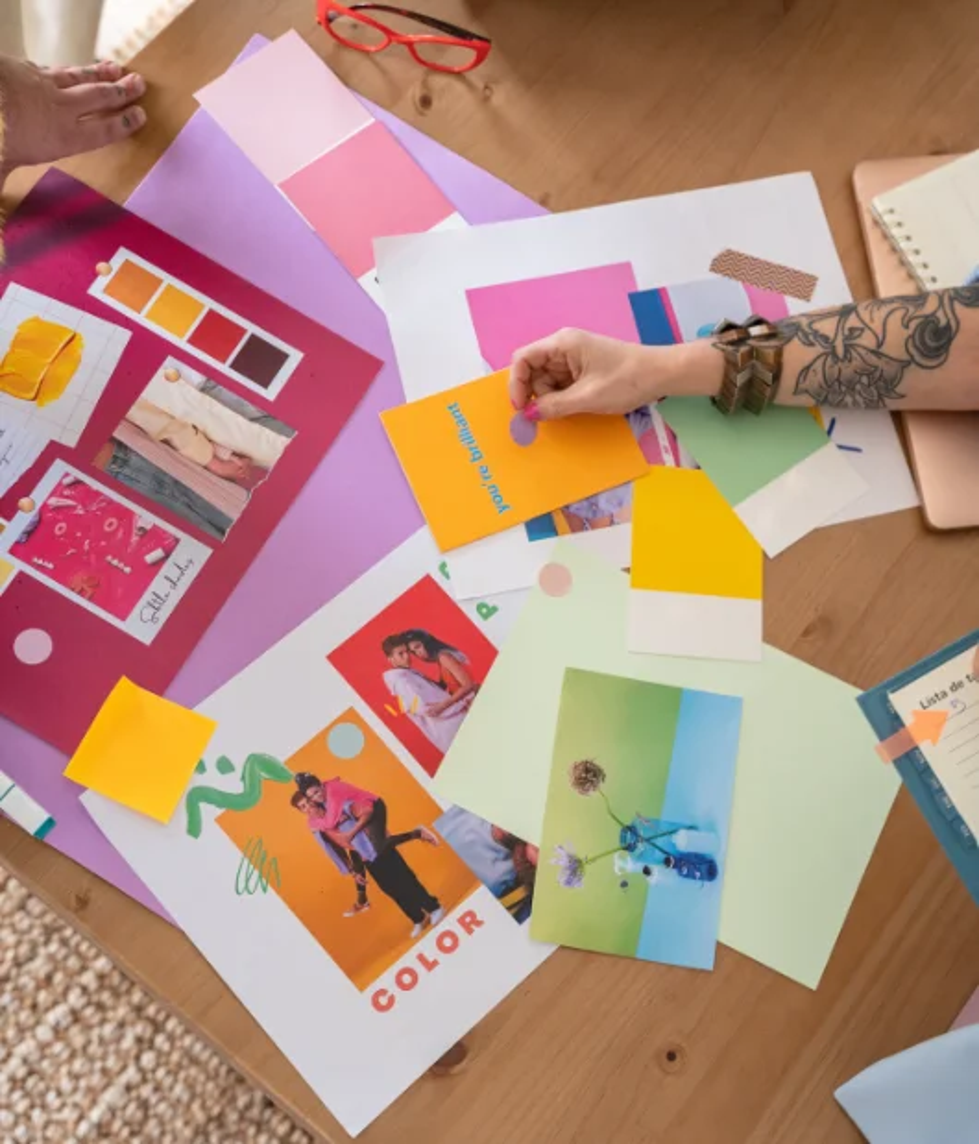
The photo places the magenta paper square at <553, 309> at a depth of 873 millimeters.
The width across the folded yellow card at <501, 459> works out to 86 millimeters.
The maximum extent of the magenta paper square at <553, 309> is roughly 90 millimeters.
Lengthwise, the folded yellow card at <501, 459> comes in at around 133 millimeters.
